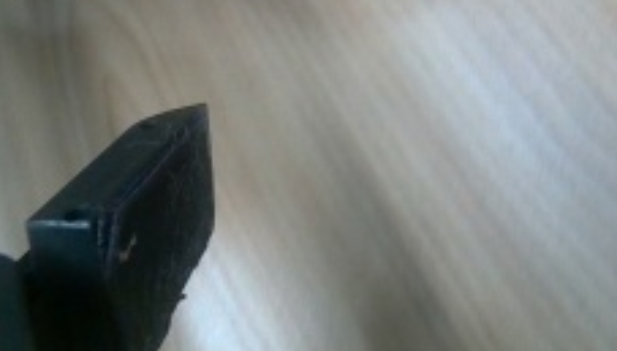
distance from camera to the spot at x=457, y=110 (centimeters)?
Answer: 17.0
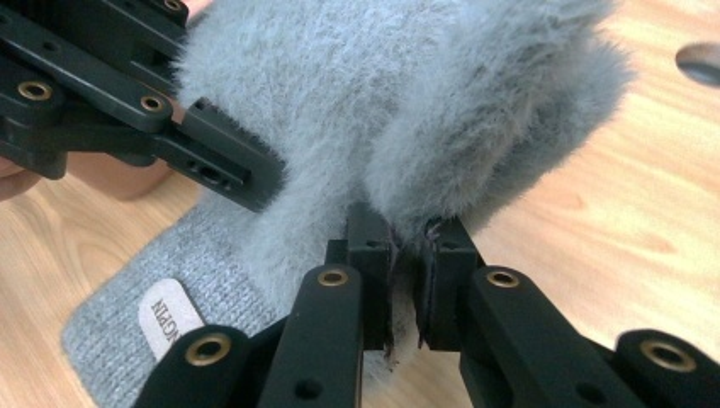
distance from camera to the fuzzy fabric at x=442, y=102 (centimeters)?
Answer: 7.8
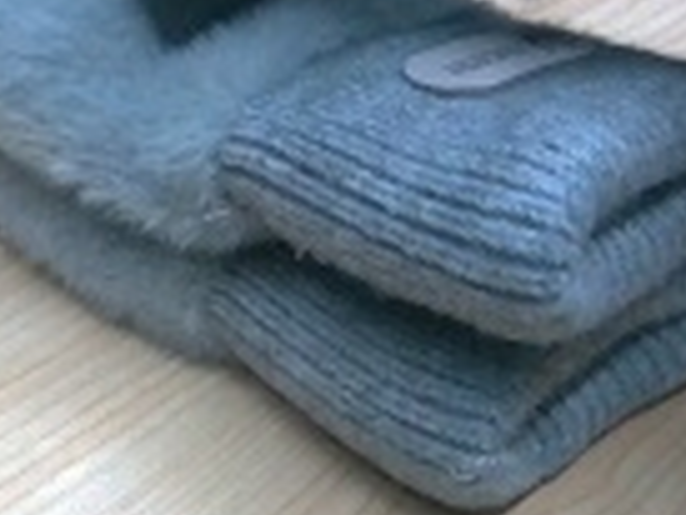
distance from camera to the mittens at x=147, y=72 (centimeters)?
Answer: 19.3
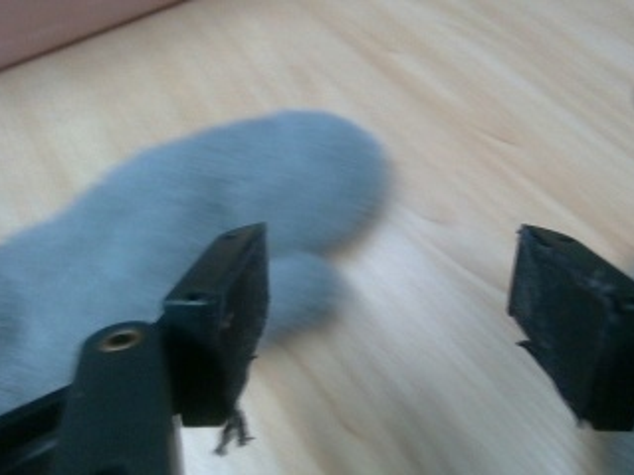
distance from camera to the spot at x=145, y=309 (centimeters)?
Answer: 16.2
